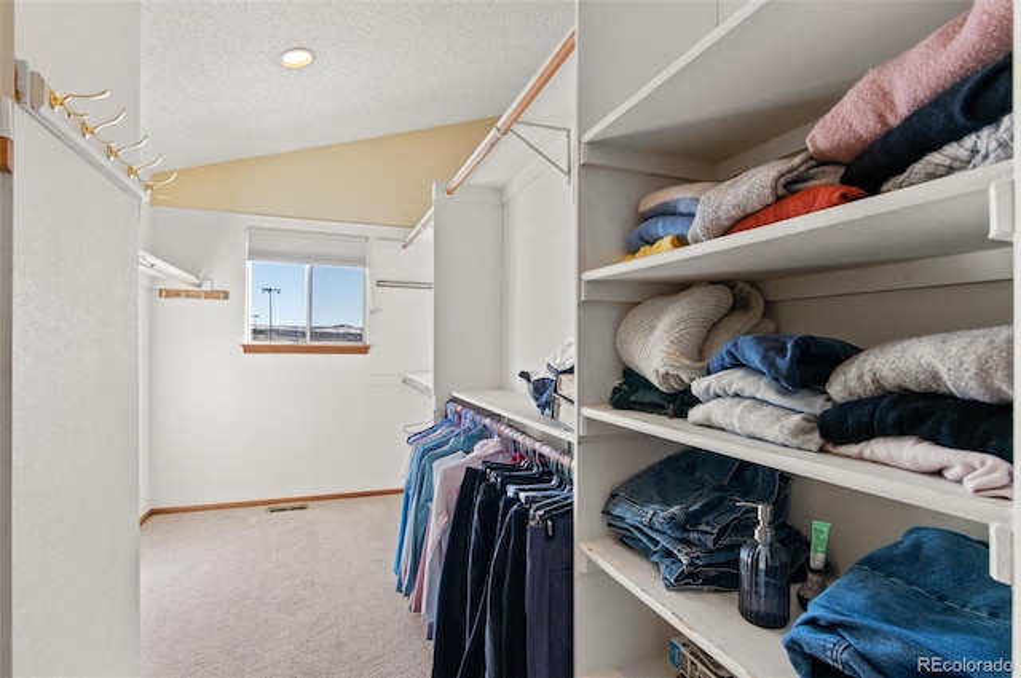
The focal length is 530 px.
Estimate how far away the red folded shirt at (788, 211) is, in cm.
76.1
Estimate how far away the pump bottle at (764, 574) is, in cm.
89.5
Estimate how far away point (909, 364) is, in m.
0.62
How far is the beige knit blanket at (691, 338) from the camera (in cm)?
111.1
